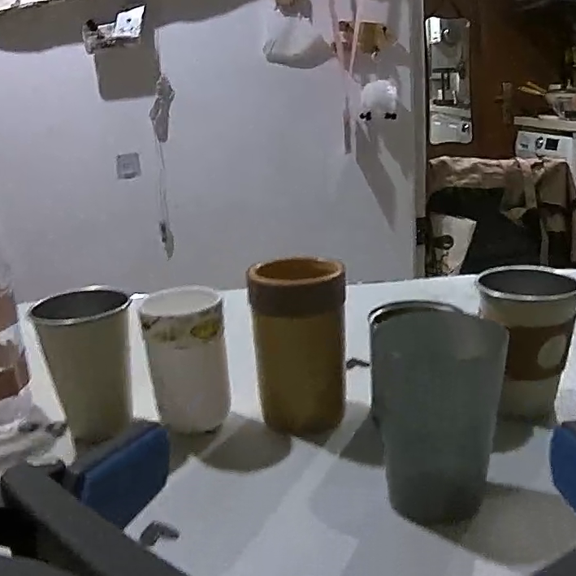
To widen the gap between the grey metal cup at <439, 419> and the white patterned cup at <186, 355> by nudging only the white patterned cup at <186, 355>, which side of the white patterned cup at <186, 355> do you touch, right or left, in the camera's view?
right
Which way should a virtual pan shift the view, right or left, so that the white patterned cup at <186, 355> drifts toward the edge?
right
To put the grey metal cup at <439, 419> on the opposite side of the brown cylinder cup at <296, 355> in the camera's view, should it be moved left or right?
left
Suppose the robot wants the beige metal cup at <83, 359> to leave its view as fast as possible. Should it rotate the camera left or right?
right
